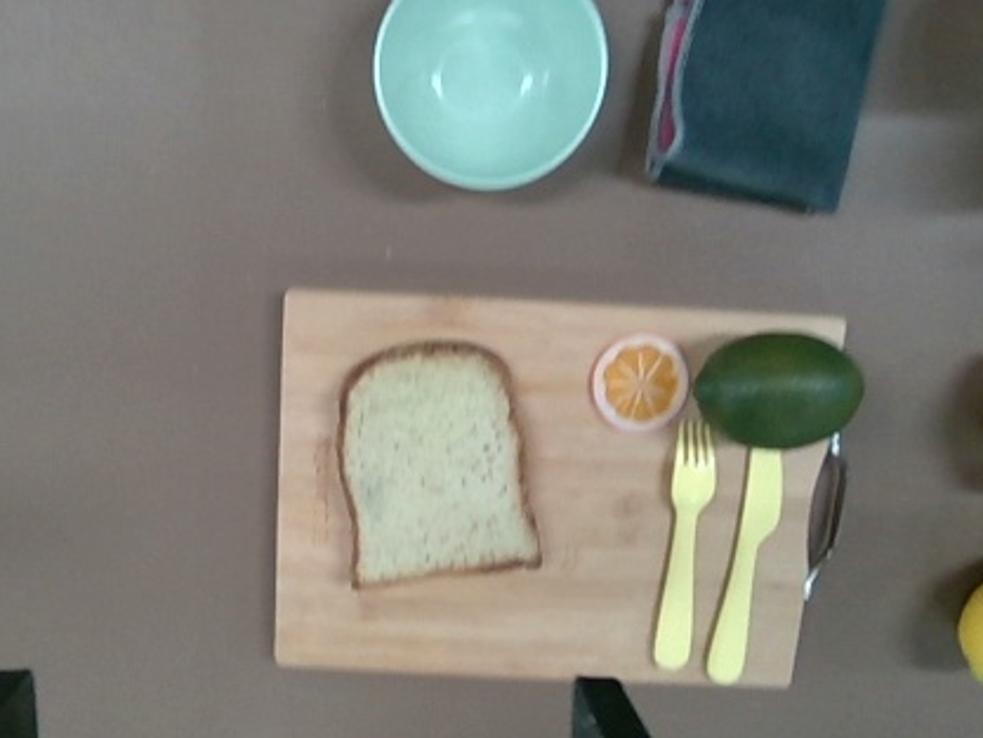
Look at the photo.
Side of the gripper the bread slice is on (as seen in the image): right
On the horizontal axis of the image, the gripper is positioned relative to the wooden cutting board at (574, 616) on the left.
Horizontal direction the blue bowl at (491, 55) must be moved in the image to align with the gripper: left.
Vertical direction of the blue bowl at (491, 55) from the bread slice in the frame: up
